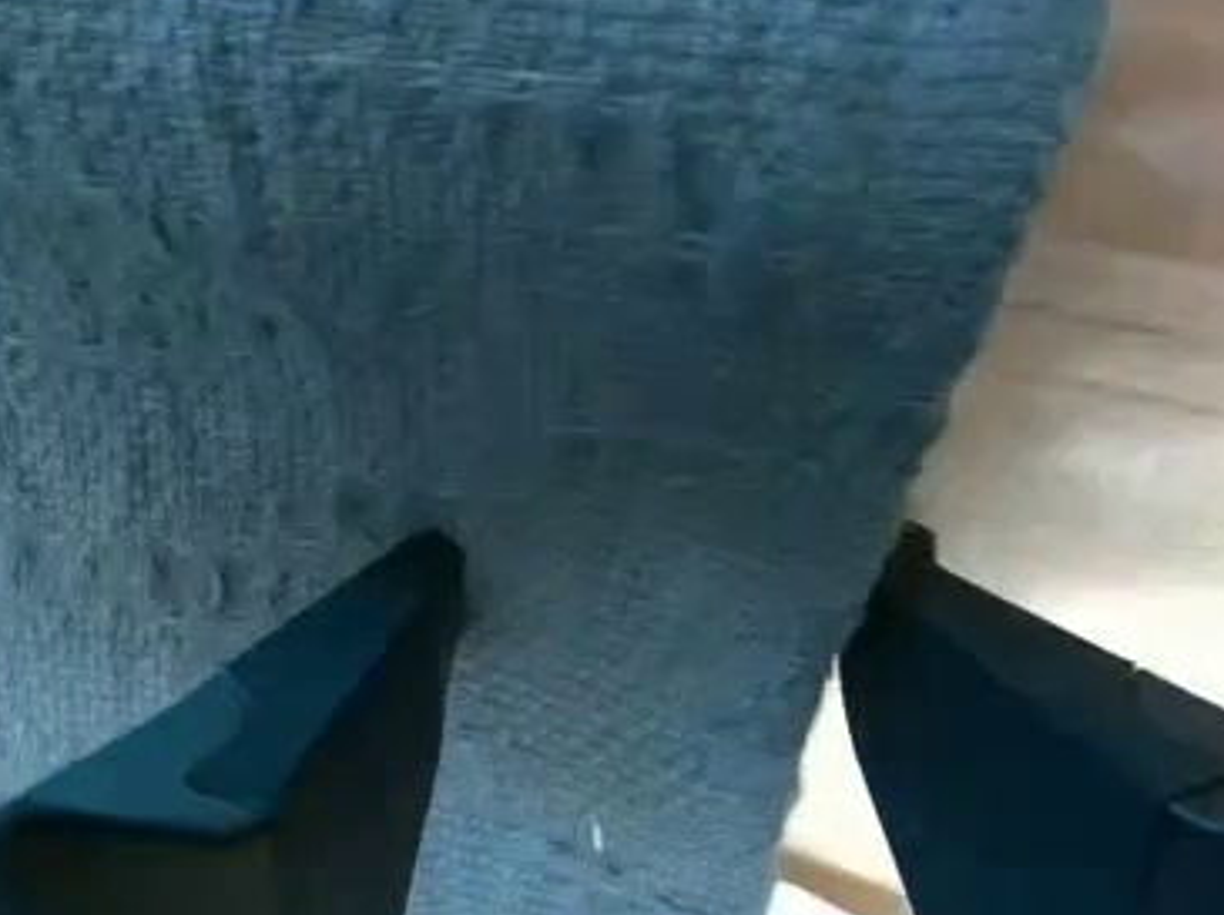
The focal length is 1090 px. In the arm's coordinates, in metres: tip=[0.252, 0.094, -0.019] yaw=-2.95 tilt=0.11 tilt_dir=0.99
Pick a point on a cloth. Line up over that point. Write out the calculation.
Cloth: pixel (179, 192)
Where the gripper would land: (652, 584)
Offset right in the image ≈ -0.040 m
Offset up in the image ≈ 0.039 m
Image right, in the arm's axes = (cos(yaw), sin(yaw)) = (cos(-2.95), sin(-2.95)) = (-0.982, -0.190)
Image up, in the arm's axes = (-sin(yaw), cos(yaw)) = (0.190, -0.982)
Move = offset right * image right + offset up * image up = -0.040 * (-0.982, -0.190) + 0.039 * (0.190, -0.982) = (0.047, -0.031) m
Goal = tip + move = (0.252, 0.094) + (0.047, -0.031) = (0.299, 0.063) m
Distance to move = sqrt(0.047^2 + (-0.031)^2) = 0.056 m
Already lined up (within 0.02 m)? 0.056 >= 0.02, so no
